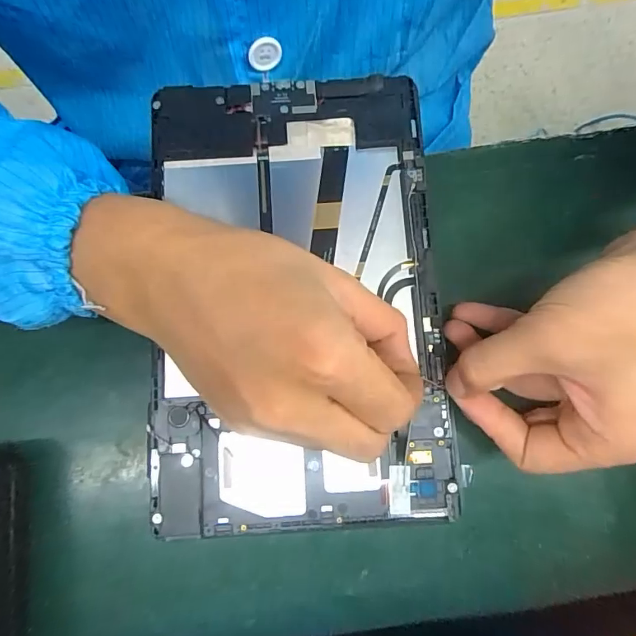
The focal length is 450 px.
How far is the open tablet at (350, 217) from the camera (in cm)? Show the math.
Endpoints: (298, 82), (298, 531)
Actual size ≈ 23.6 cm
Apparent size = 531 − 82 = 449 px
Depth = focal length × actual size ÷ apparent size = 450 × 23.6 ÷ 449 = 23.7 cm
